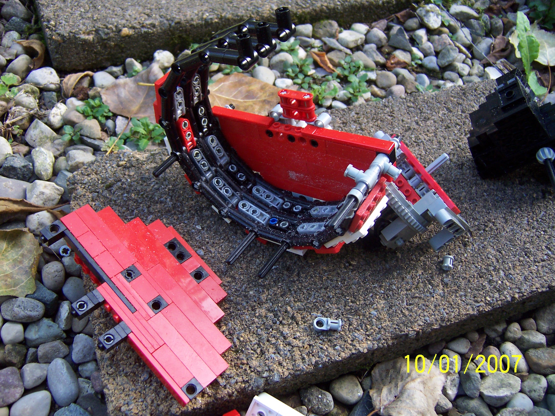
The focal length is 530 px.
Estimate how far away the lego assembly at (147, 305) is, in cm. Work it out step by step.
Endpoints: (67, 214), (215, 378)
True size ≈ 12.9 cm
Apparent size = √((215 − 67)² + (378 − 214)²) = 221 px
Depth = focal length × true size ÷ apparent size = 530 × 12.9 ÷ 221 = 30.9 cm
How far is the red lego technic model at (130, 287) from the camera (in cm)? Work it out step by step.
Endpoints: (68, 213), (216, 377)
True size ≈ 12.9 cm
Apparent size = √((216 − 68)² + (377 − 213)²) = 221 px
Depth = focal length × true size ÷ apparent size = 530 × 12.9 ÷ 221 = 30.9 cm
